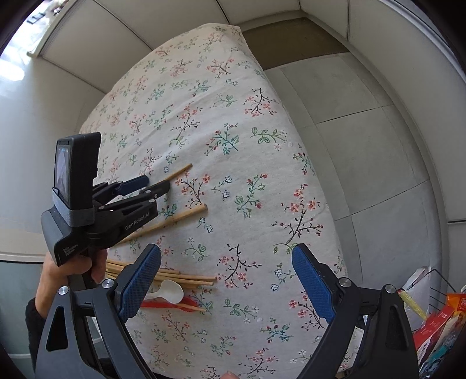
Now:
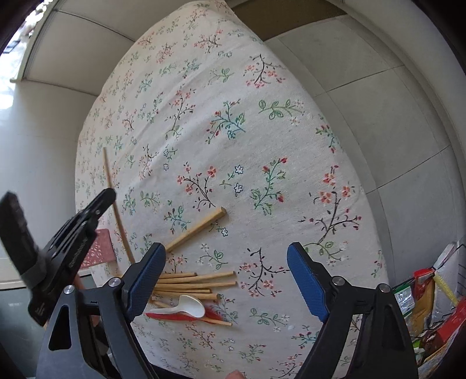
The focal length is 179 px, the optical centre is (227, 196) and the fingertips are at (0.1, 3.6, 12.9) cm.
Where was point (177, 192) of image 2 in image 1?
[173, 192]
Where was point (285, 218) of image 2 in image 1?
[261, 221]
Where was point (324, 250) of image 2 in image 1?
[290, 250]
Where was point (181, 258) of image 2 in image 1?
[168, 250]
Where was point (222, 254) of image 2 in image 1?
[205, 248]
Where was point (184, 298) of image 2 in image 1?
[165, 283]
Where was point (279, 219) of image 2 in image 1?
[255, 222]
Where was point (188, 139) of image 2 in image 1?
[189, 149]
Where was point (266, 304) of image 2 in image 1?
[239, 295]
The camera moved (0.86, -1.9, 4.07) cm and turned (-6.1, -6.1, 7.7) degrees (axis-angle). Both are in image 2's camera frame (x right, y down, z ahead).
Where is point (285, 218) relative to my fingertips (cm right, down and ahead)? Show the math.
Match in image 1: (261, 221)
Lens distortion: small
With the camera's turn undone = (261, 221) rotated by (6.1, 6.1, -7.7) degrees = (283, 196)
Parallax in y = 196 - 218 = -22 px
Pixels from centre = 196 - 196 = 0 px
Depth = (focal length * move down - pixels from centre * move ahead) / parallax = (179 * (-1.9) - 0 * 4.07) / (-22) = (-340.1 - 0) / (-22) = -340.1 / (-22) = 15.5 cm
Right of the camera: about 5.2 cm
Down from the camera: about 2.0 cm
Offset = (right, down, depth) - fingertips = (5.2, 2.0, 15.5) - (0.1, 3.6, 12.9) = (5.1, -1.6, 2.6) cm
Between the fingers? no
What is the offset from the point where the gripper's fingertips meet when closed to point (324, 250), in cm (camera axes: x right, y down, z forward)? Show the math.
Match in image 1: (290, 250)
Lens distortion: too large to triangulate
Estimated depth: about 13.7 cm
Right of the camera: about 8.5 cm
Down from the camera: about 4.8 cm
Offset = (right, down, depth) - fingertips = (8.5, 4.8, 13.7) - (0.1, 3.6, 12.9) = (8.4, 1.2, 0.8) cm
Between the fingers? no
